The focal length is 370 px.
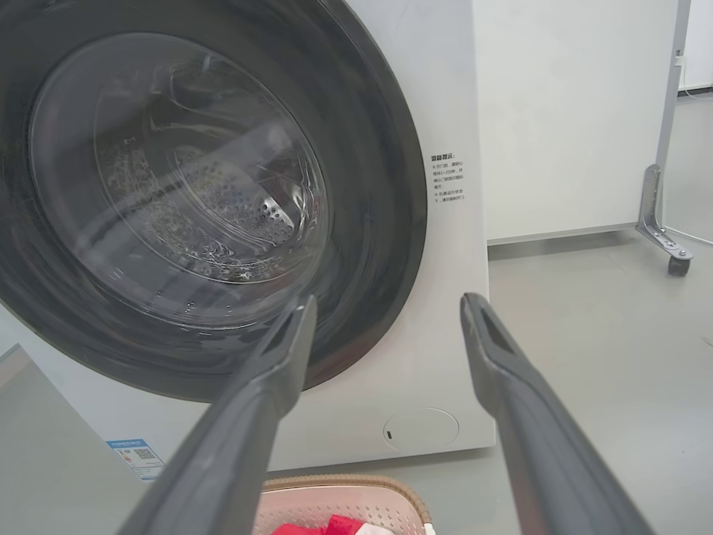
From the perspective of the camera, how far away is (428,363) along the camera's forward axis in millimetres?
476

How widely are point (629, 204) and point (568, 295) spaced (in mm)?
339

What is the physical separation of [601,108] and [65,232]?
3.615 ft

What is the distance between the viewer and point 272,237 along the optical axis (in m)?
0.47

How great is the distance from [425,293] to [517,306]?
623 mm

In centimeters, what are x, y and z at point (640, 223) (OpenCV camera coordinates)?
(83.6, -13.5, 99.5)

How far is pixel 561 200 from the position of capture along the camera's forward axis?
1001 millimetres

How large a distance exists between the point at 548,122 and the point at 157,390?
3.338 ft

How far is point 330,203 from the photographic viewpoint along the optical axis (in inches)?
15.82

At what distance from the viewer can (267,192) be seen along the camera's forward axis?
445 millimetres

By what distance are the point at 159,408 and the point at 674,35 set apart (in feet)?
4.24

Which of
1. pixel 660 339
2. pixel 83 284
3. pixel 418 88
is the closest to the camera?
pixel 418 88

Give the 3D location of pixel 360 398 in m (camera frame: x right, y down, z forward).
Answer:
(0.005, 0.185, 0.507)

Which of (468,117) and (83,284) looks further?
(83,284)

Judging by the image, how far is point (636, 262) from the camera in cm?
98.5

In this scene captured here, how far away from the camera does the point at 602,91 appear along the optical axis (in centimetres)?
86.6

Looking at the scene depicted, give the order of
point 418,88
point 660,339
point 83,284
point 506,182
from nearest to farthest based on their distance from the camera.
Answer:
1. point 418,88
2. point 83,284
3. point 660,339
4. point 506,182

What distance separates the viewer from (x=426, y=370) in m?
0.48

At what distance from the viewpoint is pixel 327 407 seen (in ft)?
1.70

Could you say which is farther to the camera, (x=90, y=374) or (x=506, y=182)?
(x=506, y=182)

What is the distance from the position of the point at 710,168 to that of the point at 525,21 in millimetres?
1245

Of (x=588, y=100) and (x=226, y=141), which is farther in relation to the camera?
(x=588, y=100)

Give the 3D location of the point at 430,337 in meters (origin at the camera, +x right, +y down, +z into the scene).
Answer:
(0.094, 0.090, 0.456)
